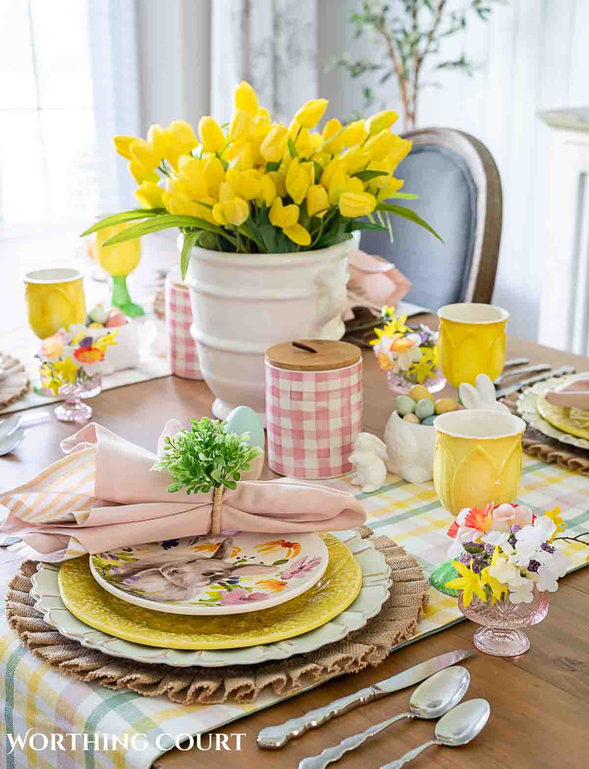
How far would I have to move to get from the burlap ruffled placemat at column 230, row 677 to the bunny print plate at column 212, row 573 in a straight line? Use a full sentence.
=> The distance separating the burlap ruffled placemat at column 230, row 677 and the bunny print plate at column 212, row 573 is roughly 0.14 m.
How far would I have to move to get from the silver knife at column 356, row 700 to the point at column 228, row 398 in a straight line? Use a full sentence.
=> The distance separating the silver knife at column 356, row 700 and the point at column 228, row 398 is roughly 0.70 m.
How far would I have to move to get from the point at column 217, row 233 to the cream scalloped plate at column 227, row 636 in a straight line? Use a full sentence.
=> The distance separating the point at column 217, row 233 and the cream scalloped plate at column 227, row 636 is roughly 0.66 m.
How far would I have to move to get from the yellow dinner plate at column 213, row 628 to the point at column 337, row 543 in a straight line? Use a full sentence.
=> The distance separating the yellow dinner plate at column 213, row 628 and the point at column 337, row 543 is roughly 0.19 m.
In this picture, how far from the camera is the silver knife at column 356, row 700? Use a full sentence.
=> Looking through the camera, the silver knife at column 356, row 700 is about 1.15 m away.
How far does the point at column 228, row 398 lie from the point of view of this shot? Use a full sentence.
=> The estimated depth of the point at column 228, row 398 from the camera is 1.79 m.
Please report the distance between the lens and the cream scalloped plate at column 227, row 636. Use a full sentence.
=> The z-distance from the camera to the cream scalloped plate at column 227, row 636 is 1.19 m.
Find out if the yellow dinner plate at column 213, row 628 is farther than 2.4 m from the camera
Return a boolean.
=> false
